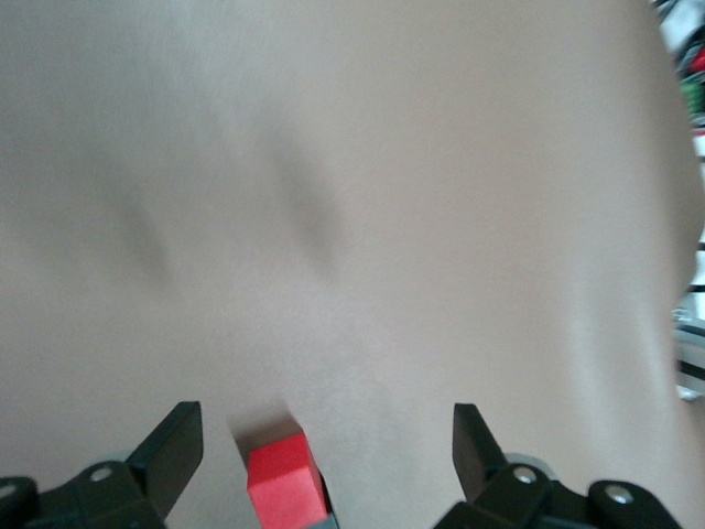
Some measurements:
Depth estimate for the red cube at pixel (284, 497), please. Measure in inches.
8.9 in
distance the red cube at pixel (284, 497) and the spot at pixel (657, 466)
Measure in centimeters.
29.9 cm
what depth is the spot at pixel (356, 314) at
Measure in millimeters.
262 mm
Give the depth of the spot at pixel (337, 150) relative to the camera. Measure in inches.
9.6 in
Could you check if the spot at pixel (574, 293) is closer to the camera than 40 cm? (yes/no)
yes
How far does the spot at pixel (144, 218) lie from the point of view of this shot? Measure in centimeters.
22.0 cm
